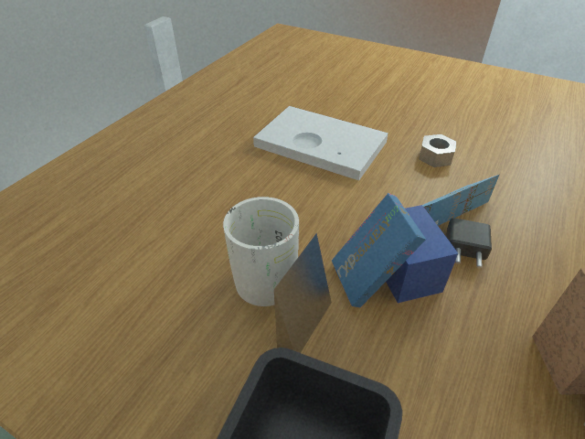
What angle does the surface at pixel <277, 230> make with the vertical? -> 1 degree
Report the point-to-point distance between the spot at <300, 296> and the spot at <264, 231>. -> 84 mm
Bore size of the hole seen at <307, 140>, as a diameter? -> 37 mm
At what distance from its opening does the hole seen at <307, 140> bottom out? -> 6 mm
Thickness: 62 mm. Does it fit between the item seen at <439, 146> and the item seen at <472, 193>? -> nope
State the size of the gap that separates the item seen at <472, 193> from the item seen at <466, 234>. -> 10 mm
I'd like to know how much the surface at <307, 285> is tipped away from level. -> 77 degrees
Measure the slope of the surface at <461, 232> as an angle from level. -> 0 degrees
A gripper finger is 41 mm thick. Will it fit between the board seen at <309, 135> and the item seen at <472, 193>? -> yep
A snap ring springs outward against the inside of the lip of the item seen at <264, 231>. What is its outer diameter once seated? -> 54 mm
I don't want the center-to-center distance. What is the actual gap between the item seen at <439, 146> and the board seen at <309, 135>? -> 45 mm
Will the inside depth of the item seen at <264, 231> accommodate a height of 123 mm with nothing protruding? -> nope
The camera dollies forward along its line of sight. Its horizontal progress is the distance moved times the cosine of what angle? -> 43 degrees
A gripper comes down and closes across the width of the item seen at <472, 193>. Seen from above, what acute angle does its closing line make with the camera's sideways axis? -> 60 degrees
